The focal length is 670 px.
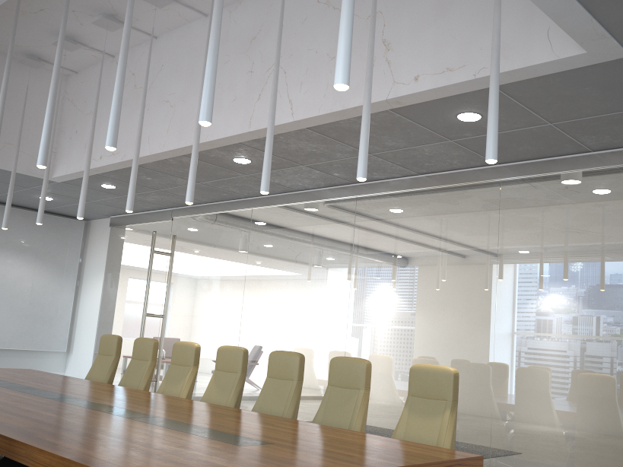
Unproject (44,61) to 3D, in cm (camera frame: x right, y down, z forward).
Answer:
(-363, -233, 930)

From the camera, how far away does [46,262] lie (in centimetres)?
1256

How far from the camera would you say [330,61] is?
600cm

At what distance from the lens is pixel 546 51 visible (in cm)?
451

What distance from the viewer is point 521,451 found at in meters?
6.39

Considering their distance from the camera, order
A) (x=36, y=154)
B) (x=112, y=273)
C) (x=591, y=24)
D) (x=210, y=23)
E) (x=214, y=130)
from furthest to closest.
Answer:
(x=112, y=273), (x=36, y=154), (x=214, y=130), (x=210, y=23), (x=591, y=24)

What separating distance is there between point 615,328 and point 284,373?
9.93 ft

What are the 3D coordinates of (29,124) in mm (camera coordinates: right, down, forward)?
(-3878, -1502, 9420)

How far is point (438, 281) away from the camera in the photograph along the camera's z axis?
738 centimetres

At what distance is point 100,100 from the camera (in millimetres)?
8995

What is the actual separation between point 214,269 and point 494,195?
15.5ft

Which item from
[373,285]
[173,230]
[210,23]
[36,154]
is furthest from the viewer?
[173,230]

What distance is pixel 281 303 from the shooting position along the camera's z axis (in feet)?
29.7

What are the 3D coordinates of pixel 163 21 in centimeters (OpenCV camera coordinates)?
(-170, -243, 780)

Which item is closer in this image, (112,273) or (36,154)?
(36,154)

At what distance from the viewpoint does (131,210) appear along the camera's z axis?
6.71m

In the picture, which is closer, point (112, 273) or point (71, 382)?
point (71, 382)

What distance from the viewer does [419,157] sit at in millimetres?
7064

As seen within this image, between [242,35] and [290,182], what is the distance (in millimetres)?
2213

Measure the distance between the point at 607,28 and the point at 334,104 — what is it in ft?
8.06

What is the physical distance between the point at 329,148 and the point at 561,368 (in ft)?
10.3

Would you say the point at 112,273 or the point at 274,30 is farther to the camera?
the point at 112,273

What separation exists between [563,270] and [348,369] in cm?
235
